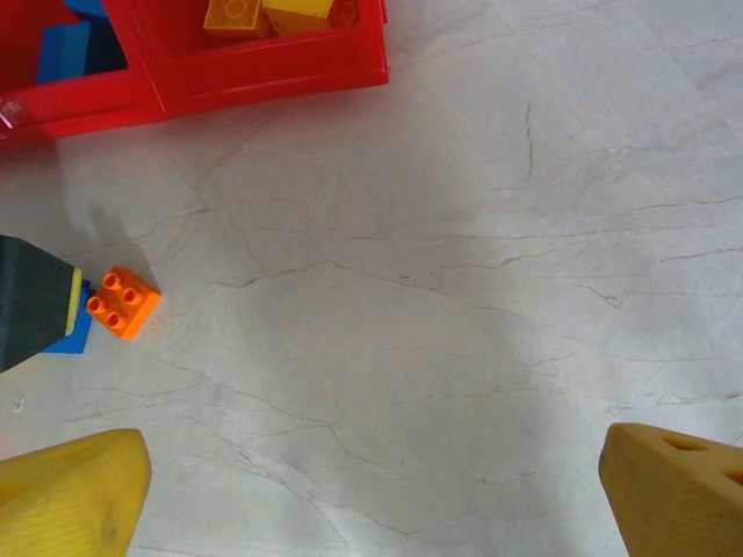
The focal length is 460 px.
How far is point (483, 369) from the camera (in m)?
0.224
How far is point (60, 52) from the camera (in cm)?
26.4
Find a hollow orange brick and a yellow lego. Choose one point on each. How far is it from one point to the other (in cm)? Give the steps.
Hollow orange brick: pixel (124, 301), depth: about 25.2 cm
Yellow lego: pixel (230, 17), depth: about 26.0 cm
Difference across the image: about 17.2 cm
Depth difference = 26.0 - 25.2 = 0.8 cm
Total distance = sqrt(difference across the image^2 + depth difference^2) = sqrt(17.2^2 + 0.8^2) = 17.2 cm
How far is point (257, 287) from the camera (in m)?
0.254
